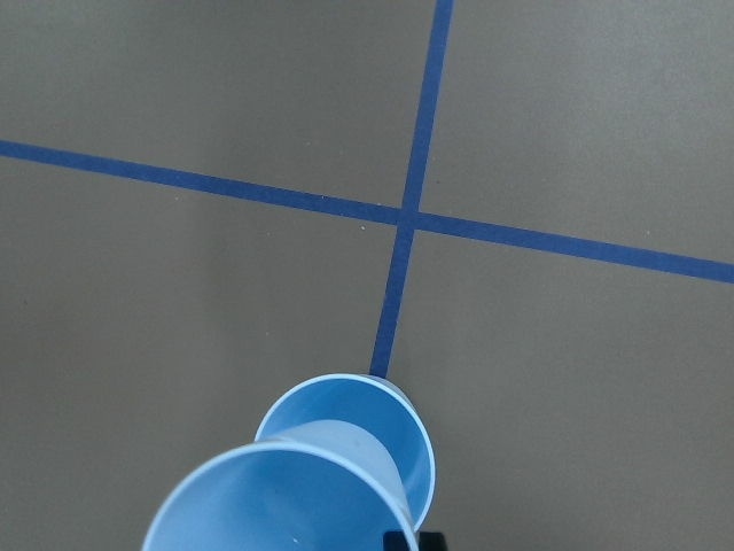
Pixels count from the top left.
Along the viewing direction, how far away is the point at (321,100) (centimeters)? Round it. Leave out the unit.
32
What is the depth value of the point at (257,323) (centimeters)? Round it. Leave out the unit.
31
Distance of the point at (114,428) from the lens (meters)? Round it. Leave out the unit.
0.32
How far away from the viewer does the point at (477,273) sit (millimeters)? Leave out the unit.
297
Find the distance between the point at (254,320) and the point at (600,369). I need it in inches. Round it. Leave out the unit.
8
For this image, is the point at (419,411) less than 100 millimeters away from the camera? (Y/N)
N
